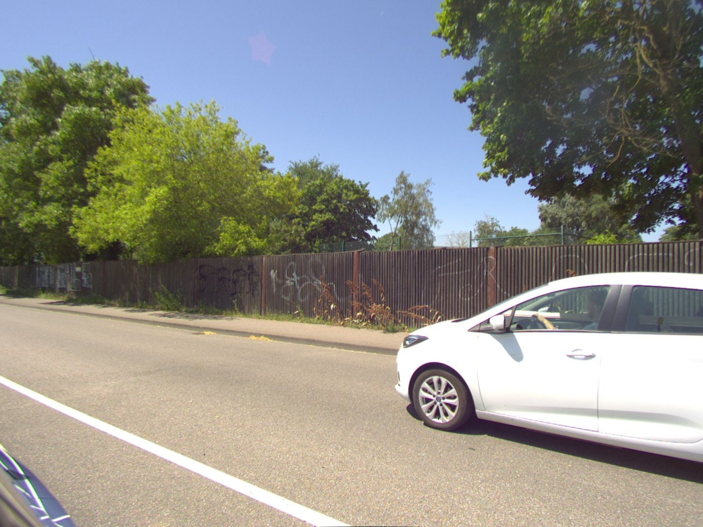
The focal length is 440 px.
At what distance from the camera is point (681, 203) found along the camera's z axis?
17859mm

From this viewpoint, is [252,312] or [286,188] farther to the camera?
[286,188]

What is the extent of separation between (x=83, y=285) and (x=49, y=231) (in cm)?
333

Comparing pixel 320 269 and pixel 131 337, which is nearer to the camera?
pixel 131 337

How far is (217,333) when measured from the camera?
39.9 ft

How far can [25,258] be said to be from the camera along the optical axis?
3362 cm

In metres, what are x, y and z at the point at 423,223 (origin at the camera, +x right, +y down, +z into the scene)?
(13.16, -7.00, 79.15)

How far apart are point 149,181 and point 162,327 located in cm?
568

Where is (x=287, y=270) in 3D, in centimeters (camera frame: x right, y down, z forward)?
(-206, 22, 1425)

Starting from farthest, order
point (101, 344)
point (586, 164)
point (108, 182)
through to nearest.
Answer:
1. point (108, 182)
2. point (586, 164)
3. point (101, 344)

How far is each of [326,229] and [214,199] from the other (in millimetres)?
51920

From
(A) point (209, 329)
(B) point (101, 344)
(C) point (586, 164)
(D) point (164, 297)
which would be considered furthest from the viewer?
(D) point (164, 297)

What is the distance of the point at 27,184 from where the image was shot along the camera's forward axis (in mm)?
23507

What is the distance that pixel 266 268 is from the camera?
48.7 ft

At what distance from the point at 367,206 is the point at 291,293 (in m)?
56.3

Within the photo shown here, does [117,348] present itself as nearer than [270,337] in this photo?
Yes

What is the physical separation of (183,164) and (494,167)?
11.6m

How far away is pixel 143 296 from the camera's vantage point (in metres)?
20.0

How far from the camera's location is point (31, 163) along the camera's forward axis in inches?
855

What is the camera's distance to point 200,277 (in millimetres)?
17243

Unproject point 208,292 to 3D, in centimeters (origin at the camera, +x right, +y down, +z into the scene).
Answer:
(-540, 107, 1692)

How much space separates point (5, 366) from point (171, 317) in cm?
800

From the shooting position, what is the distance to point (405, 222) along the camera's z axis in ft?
261
